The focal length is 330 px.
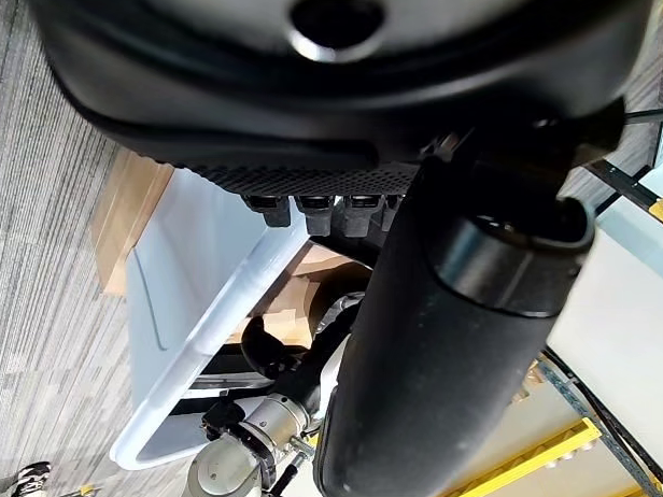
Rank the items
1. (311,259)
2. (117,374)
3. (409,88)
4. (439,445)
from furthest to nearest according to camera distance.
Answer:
(117,374) → (311,259) → (439,445) → (409,88)

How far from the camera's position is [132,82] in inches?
2.00

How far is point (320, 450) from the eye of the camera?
105mm

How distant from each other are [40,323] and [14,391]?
26.9 centimetres

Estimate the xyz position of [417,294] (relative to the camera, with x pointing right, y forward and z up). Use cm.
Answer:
(1.6, 6.0, -0.9)

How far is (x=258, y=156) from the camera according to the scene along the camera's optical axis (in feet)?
0.20

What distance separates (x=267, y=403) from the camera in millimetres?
320

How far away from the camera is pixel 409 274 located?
6.0cm

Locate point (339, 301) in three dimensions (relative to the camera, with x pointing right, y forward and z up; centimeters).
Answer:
(1.1, 41.1, -6.8)

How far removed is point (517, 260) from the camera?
51 millimetres

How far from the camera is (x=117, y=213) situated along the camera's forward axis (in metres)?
0.59

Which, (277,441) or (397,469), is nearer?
(397,469)

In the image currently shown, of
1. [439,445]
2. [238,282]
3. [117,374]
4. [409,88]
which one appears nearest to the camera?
[409,88]

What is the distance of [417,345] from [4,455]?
1488 millimetres

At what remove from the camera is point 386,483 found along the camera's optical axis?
8.1 cm

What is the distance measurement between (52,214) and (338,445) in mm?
686

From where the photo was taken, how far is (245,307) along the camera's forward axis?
0.29 m

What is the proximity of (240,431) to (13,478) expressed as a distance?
140.1cm

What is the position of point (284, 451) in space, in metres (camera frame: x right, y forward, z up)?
(-0.043, 0.301, -0.190)

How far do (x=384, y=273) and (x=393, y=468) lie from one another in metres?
0.05

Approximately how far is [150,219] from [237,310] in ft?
1.12

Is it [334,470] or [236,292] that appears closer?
[334,470]
